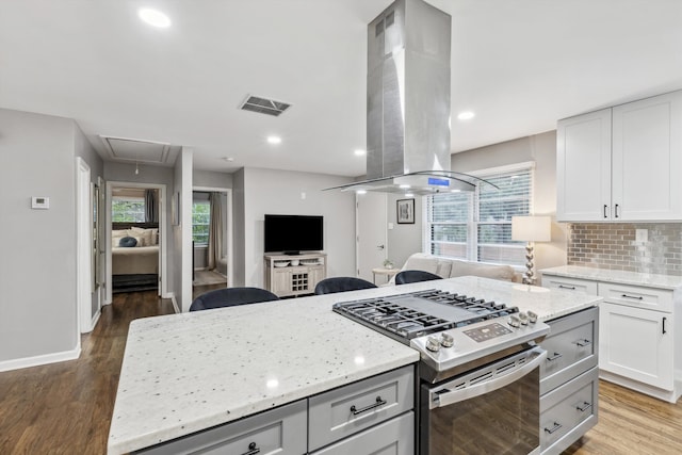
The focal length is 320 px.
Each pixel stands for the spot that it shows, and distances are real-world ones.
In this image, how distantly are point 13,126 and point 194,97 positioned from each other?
73.6 inches

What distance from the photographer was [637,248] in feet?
9.96

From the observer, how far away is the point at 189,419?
778mm

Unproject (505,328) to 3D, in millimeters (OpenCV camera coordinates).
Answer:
(712, 438, 1399)

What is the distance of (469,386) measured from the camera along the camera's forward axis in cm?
122

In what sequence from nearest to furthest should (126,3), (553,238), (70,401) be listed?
(126,3)
(70,401)
(553,238)

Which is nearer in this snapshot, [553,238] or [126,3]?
[126,3]

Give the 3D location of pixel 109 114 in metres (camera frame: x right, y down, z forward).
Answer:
(-2.27, -1.11, 3.17)

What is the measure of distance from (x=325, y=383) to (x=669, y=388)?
9.96 ft

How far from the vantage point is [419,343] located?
1.19 meters

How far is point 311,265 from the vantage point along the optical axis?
20.4ft

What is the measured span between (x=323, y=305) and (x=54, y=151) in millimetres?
3301

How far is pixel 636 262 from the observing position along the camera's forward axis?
3.04m

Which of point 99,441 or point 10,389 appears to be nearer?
point 99,441

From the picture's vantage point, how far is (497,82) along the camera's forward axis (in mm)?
2502

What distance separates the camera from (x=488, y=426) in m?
1.32

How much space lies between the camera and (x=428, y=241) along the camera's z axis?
534 cm

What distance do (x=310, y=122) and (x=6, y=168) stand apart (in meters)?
2.90

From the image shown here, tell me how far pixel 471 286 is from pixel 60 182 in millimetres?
3964

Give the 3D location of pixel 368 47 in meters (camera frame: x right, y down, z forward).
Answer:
(0.15, -1.02, 1.83)

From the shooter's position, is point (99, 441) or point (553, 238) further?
point (553, 238)

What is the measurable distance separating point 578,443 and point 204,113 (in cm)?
394

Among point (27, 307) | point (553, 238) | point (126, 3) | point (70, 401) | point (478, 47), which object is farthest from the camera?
point (553, 238)
